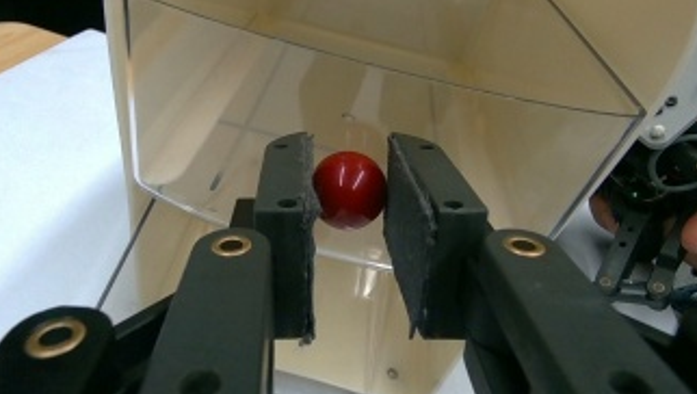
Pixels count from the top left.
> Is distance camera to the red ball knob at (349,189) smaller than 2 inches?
No
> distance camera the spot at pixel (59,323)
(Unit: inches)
About 2.4 inches
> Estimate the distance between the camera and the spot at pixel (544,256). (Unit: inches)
About 3.0 inches
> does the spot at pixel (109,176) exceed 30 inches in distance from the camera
No
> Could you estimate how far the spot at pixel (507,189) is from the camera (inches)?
About 6.3 inches
